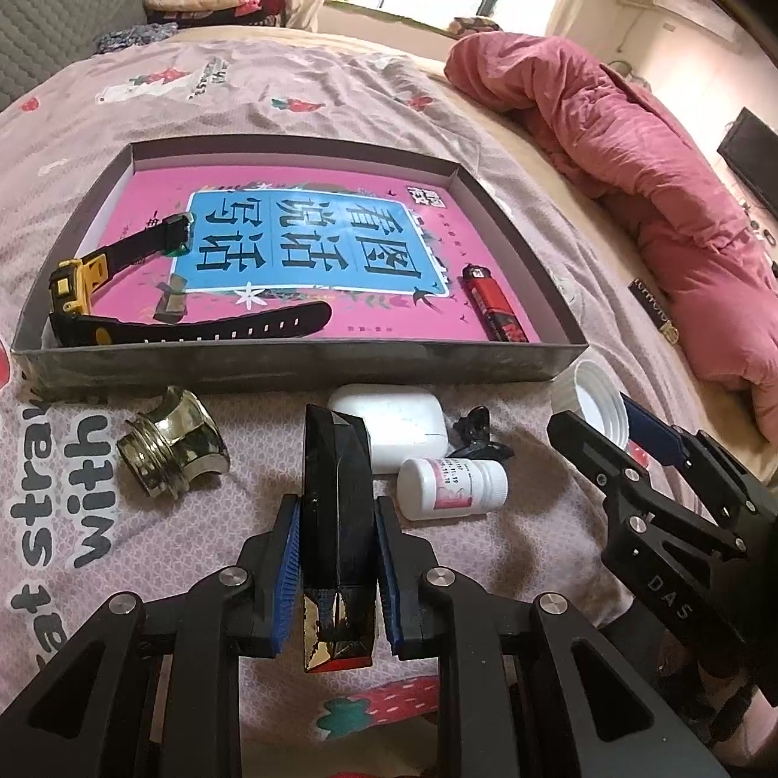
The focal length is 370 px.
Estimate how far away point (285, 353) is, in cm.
14.1
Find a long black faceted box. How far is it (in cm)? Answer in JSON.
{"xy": [337, 497], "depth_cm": 10.4}
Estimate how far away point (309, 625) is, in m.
0.094
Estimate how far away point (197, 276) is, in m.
0.179
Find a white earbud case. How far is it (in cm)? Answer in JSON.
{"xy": [395, 419], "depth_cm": 16.3}
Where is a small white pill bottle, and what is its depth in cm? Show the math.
Position in the image: (452, 482)
Edge pixels: (451, 458), (451, 519)
Size in the image = 519 - 458 = 61 px
Actual size ≈ 2.5 cm
Distance from the camera = focal length · actual size / size in the image = 370 · 2.5 / 61 = 15.2 cm
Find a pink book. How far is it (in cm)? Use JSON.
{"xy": [312, 252], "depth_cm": 20.4}
